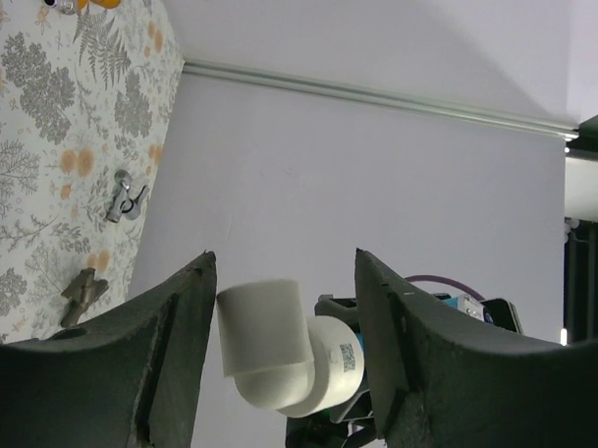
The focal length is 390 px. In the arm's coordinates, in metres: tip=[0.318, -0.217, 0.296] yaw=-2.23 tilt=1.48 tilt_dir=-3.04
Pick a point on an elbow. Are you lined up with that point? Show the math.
Elbow: pixel (264, 345)
Where the gripper would land if lowered vertically: left of the image
Error right in the image ~ -0.025 m, after correcting for the viewing angle (in raw pixels, the point is right of the landing spot)
Error up in the image ~ 0.017 m
Image right, in the arm's axes = (cos(yaw), sin(yaw)) = (cos(-2.23), sin(-2.23)) = (-0.612, -0.790)
Image up, in the arm's axes = (-sin(yaw), cos(yaw)) = (0.790, -0.612)
Move = error right * image right + error up * image up = -0.025 * (-0.612, -0.790) + 0.017 * (0.790, -0.612) = (0.029, 0.009) m
New position = tip + move = (0.318, -0.217) + (0.029, 0.009) = (0.347, -0.208) m
Length of the move = sqrt(0.029**2 + 0.009**2) = 0.030 m
Lined up (within 0.02 m)? 0.030 >= 0.02, so no
